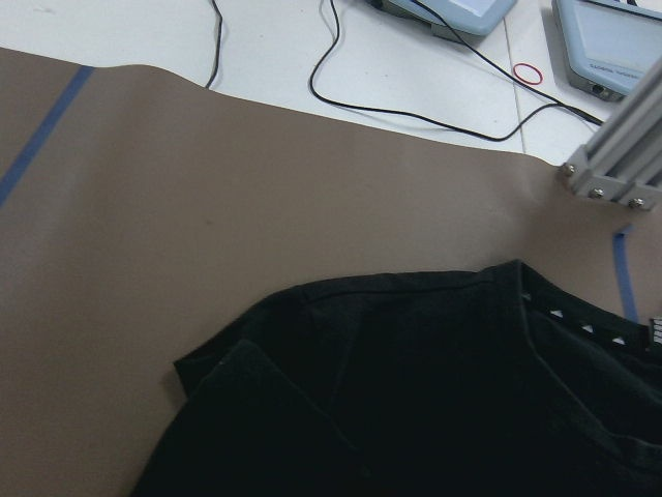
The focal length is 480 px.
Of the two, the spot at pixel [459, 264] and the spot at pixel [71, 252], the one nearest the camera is the spot at pixel [71, 252].
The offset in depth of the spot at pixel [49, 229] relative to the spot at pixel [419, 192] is -6.5 centimeters.
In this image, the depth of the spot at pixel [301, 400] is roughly 23.9 centimeters.
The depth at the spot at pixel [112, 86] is 34.0 centimeters.
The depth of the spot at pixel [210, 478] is 21.4 centimeters.
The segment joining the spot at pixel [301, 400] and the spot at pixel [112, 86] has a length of 25.7 centimeters.
